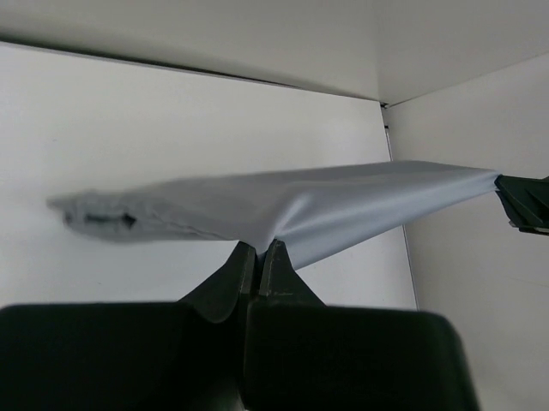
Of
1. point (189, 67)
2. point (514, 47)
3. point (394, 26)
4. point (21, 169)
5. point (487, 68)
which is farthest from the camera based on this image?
point (487, 68)

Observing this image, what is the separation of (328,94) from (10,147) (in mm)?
587

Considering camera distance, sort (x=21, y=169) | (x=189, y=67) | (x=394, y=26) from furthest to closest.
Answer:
(x=189, y=67)
(x=394, y=26)
(x=21, y=169)

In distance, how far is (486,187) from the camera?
0.42 m

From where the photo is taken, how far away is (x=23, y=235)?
14.17 inches

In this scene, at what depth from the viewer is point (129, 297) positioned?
42.1cm

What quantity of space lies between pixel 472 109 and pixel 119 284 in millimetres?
825

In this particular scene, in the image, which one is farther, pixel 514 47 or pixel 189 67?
pixel 514 47

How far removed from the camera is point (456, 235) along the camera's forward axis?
0.85 metres

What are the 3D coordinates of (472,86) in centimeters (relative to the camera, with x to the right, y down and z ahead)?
(46.3, -28.6, 78.2)

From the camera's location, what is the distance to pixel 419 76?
0.71m

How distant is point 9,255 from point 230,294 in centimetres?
37.7

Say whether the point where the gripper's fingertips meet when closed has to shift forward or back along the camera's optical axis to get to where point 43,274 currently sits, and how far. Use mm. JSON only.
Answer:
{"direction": "forward", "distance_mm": 218}

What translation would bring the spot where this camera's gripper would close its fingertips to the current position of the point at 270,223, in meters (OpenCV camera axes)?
(0.004, -0.010, 0.009)

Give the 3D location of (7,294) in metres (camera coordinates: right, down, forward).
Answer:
(-0.277, 0.090, 0.345)

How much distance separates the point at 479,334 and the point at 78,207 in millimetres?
924

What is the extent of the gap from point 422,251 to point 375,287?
23.6cm

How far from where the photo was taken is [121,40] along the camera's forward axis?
420 millimetres

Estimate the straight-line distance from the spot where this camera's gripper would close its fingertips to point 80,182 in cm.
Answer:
34.3

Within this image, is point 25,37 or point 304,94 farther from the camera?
point 304,94

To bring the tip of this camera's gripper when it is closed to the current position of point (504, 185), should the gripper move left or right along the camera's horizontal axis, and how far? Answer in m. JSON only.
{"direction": "right", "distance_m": 0.307}

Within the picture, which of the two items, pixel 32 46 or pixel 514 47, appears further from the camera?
pixel 514 47

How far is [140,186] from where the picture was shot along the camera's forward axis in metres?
0.45

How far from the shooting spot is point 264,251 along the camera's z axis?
0.13m

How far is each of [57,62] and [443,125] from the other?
81.4 centimetres

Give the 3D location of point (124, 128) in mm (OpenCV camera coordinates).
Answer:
(-198, -107, 444)

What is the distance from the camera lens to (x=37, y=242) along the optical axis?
367mm
